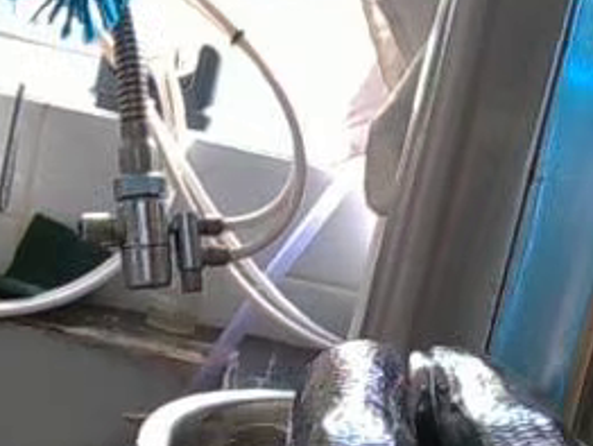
[request] Using depth, how far is the surface at (537, 241) from the surface at (78, 293)?
[reply] About 12.5 inches
[request] Using depth, how far is the surface at (170, 96) from the surface at (478, 347)?
[reply] About 13.2 inches
[request] Using depth, how far is the surface at (569, 1) from the surface at (329, 225)?
[reply] About 11.0 inches
